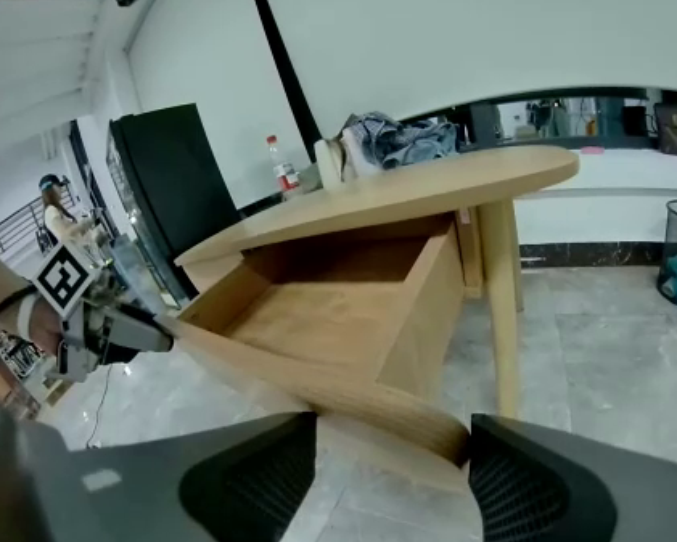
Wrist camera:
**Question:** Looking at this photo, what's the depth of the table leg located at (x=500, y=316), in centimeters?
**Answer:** 24.6 centimetres or so.

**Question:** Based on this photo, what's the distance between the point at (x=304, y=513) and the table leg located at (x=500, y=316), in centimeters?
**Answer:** Approximately 49.7 centimetres.

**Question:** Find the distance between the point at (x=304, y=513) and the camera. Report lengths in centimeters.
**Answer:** I'd say 33.6 centimetres.

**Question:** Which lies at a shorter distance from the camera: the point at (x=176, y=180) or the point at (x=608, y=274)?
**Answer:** The point at (x=608, y=274) is closer to the camera.

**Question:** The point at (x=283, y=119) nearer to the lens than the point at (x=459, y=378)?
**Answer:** No

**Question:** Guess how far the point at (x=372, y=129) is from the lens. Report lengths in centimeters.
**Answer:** About 75.5 centimetres.

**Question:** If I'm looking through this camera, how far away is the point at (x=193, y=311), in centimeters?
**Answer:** That's 33.7 centimetres.

